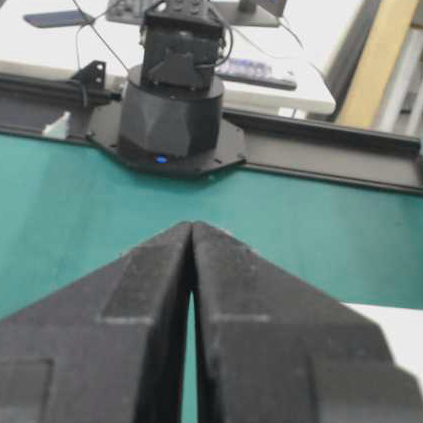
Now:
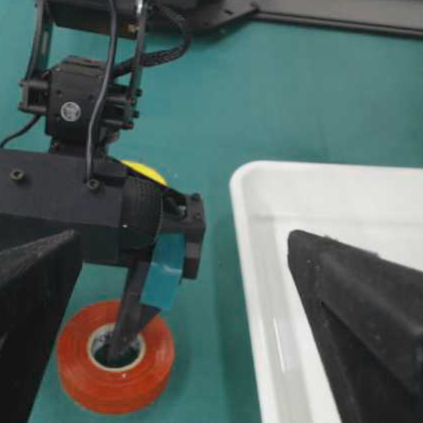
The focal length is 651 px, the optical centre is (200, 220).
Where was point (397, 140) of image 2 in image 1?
[374, 282]
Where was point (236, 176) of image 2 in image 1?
hidden
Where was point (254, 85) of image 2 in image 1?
[240, 227]
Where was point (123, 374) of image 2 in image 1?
out of view
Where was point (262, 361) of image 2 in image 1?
out of view
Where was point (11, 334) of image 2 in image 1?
on the gripper
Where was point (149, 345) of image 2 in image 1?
out of view
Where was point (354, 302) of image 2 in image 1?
on the gripper
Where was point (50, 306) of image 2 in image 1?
on the gripper
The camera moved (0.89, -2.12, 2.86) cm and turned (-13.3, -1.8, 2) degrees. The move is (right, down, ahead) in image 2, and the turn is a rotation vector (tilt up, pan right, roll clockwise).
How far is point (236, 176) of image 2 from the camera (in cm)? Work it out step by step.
Same point in image 1: hidden, so can't triangulate
Depth by eye ≈ 49.6 cm
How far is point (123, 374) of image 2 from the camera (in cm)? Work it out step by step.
Same point in image 1: out of view, so can't triangulate
Depth by eye ≈ 37.8 cm
